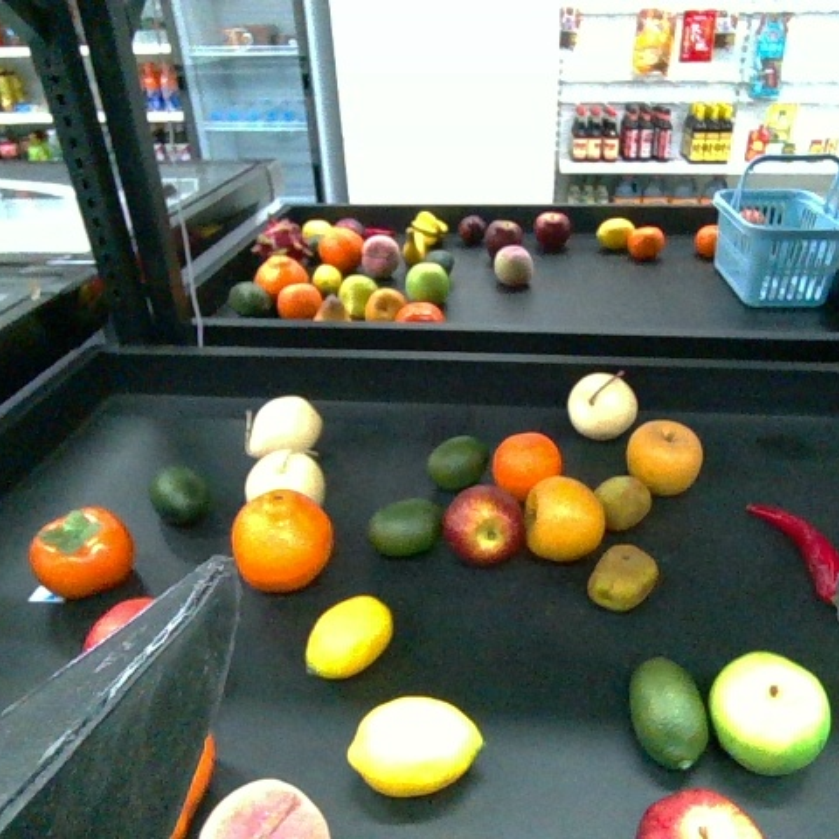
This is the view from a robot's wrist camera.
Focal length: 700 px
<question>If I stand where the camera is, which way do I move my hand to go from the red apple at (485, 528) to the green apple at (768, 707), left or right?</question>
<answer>right</answer>
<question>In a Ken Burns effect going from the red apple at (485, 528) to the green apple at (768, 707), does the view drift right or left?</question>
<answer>right</answer>
